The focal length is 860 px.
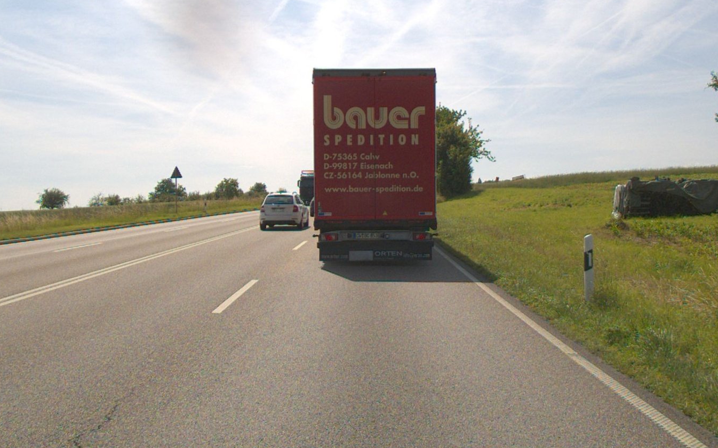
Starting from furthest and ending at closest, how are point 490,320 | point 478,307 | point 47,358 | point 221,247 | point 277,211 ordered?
point 277,211 → point 221,247 → point 478,307 → point 490,320 → point 47,358

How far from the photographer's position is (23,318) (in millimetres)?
10646

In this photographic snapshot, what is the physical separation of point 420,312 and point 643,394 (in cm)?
456

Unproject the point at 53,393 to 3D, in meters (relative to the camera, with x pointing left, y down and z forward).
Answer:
(2.34, 1.23, 6.63)

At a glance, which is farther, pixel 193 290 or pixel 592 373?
pixel 193 290

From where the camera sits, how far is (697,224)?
31.7 meters

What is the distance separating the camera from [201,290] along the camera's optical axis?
44.1 ft

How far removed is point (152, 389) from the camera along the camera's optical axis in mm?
6887

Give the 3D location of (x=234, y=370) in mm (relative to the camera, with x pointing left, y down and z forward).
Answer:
(1076, 1212, 7538)

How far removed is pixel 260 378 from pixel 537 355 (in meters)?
2.81

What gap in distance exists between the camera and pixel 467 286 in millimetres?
14174

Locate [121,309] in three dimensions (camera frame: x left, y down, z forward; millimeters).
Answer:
(3121, 1065, 11373)

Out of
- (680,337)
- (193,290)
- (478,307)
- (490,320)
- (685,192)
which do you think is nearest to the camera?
(680,337)

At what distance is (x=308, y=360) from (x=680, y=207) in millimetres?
33833

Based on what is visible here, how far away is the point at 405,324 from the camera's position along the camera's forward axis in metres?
9.96

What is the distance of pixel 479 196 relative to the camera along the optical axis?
3009 inches

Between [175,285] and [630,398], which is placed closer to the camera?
[630,398]

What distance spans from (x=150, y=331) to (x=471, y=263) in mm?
9871

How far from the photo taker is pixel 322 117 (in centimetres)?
1739

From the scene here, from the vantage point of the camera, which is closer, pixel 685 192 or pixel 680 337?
pixel 680 337

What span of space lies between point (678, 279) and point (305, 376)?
33.4ft

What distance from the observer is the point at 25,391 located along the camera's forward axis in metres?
6.74

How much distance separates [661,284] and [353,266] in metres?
6.03
